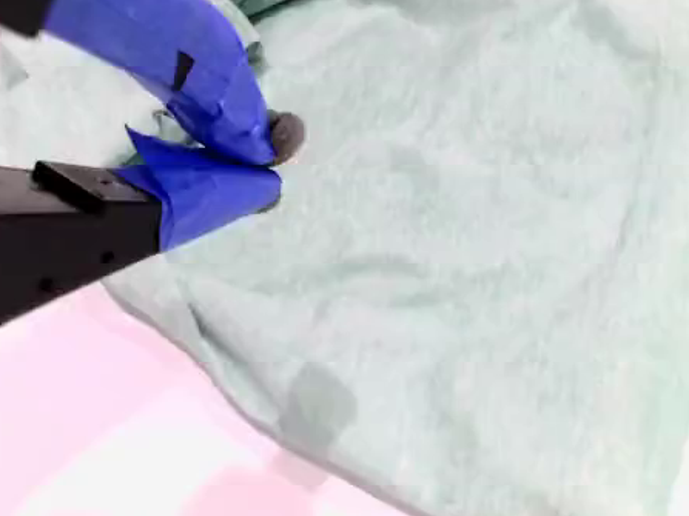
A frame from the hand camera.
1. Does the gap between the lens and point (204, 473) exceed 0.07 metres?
Yes
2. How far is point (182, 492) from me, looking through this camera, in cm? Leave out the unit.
17
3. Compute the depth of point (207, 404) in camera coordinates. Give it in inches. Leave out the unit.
7
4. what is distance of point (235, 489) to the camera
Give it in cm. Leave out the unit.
16
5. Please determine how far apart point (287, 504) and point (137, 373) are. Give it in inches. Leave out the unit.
2
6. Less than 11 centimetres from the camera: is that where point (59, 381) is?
No
